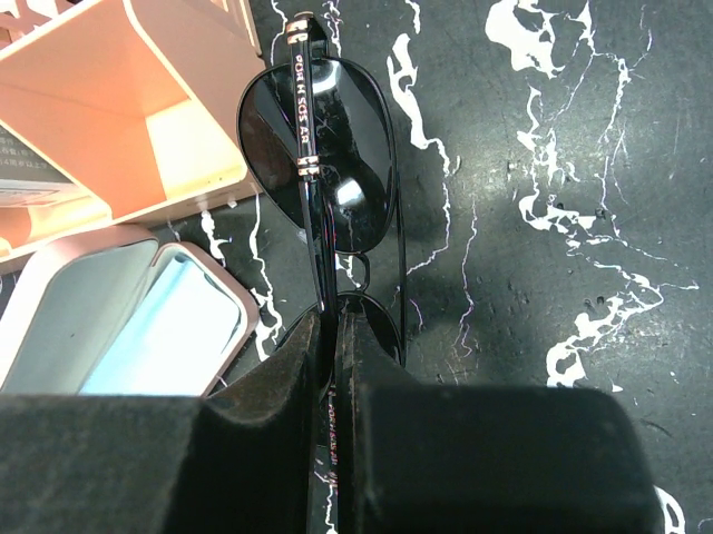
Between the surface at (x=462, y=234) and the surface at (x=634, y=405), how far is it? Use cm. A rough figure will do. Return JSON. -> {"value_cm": 11}
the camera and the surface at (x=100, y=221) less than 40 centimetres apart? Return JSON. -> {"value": true}
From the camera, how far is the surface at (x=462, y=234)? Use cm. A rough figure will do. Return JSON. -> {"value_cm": 20}
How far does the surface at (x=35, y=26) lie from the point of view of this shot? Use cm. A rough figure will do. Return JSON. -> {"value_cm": 20}
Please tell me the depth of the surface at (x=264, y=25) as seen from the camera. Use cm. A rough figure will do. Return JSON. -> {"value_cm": 22}
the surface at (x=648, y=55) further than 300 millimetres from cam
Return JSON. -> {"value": false}
